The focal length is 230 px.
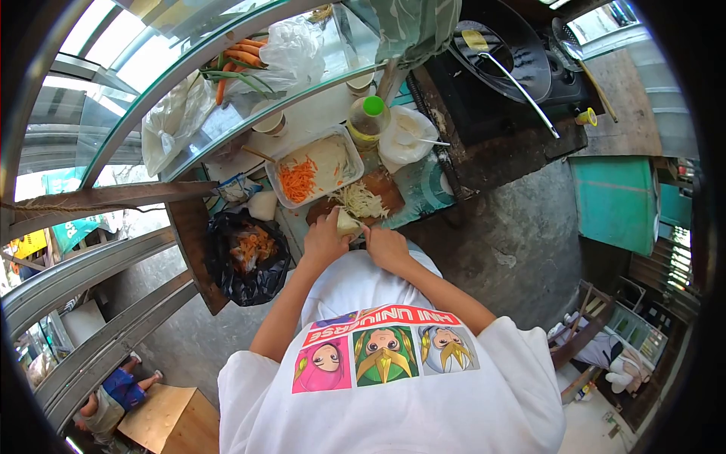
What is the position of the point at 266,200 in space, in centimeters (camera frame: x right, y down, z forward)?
(-20.8, -8.1, 52.6)

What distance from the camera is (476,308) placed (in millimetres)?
343

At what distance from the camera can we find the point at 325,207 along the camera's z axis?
0.573 meters

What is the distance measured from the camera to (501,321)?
0.928 ft

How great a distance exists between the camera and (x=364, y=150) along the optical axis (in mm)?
521

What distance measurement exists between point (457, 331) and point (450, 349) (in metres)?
0.034

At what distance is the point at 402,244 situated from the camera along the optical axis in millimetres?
461

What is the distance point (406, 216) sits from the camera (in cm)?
57.3

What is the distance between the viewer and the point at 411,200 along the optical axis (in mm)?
570

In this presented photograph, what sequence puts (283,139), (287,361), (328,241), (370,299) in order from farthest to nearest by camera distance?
1. (283,139)
2. (328,241)
3. (370,299)
4. (287,361)

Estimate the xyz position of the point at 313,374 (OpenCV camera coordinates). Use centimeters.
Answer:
(-4.3, 14.9, 21.1)

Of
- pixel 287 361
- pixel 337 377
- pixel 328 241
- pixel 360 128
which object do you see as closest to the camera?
pixel 337 377

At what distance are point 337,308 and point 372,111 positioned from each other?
33.5 cm

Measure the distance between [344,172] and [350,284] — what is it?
0.893 ft

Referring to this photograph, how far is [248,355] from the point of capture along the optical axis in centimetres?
29.6

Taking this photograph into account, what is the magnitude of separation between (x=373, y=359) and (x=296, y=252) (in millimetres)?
400

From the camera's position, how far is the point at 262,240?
0.558 metres

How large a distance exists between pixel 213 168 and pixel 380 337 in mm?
557

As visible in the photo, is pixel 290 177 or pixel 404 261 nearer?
pixel 404 261

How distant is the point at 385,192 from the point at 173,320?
2.026 meters

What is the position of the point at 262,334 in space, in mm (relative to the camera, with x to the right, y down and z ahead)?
(-159, 175, 355)

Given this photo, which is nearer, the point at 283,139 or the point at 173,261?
the point at 283,139
